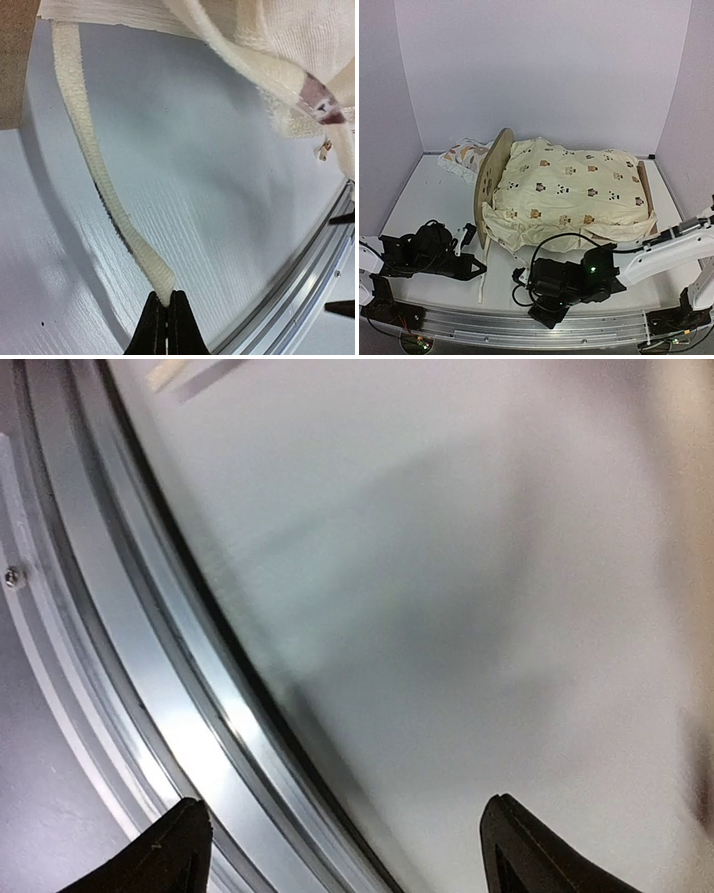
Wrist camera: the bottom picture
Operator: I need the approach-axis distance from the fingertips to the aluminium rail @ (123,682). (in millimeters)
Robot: 51 millimeters
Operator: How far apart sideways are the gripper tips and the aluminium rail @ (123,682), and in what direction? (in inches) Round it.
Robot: 4 inches left
